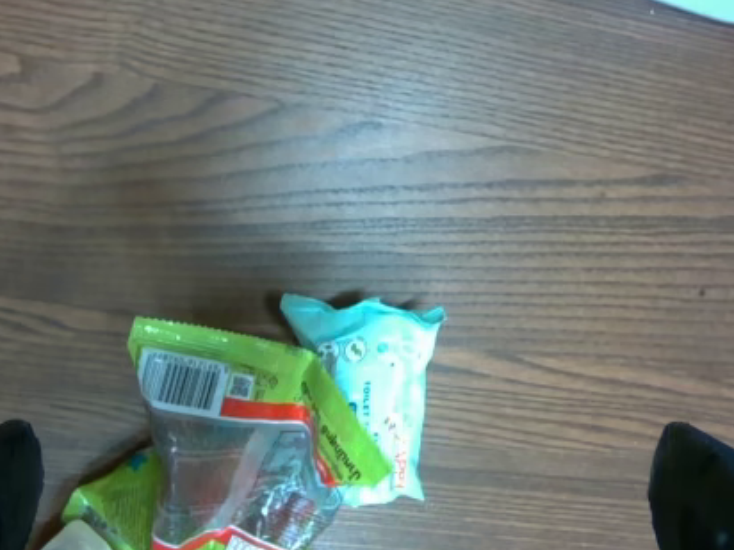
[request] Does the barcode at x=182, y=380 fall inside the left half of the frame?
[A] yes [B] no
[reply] A
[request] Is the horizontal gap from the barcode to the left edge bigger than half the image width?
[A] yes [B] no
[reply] B
